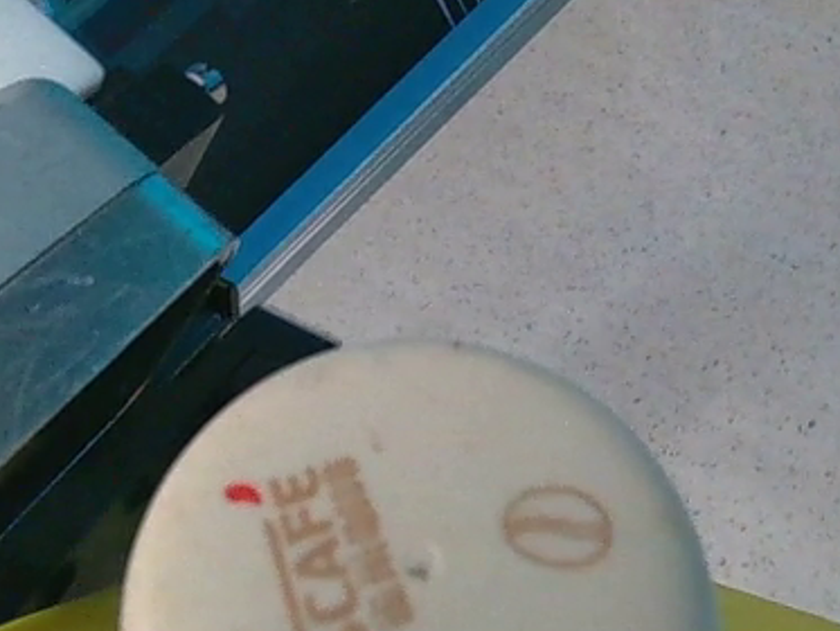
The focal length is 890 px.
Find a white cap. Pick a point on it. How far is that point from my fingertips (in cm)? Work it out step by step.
Where the fingertips would meet: pixel (412, 605), depth ≈ 9.3 cm
White cap: pixel (420, 584), depth ≈ 5.2 cm
Ahead = object depth − fingertip depth = 5.2 − 9.3 = -4.1 cm
Right of the fingertips ≈ 0.0 cm
Down from the fingertips ≈ -1.6 cm
Straight-line distance = √(ahead² + right² + down²) = √((-4.1)² + 0.0² + (-1.6)²) = 4.4 cm
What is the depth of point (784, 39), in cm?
64.3
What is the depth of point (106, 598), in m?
0.08
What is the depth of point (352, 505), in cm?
5.5
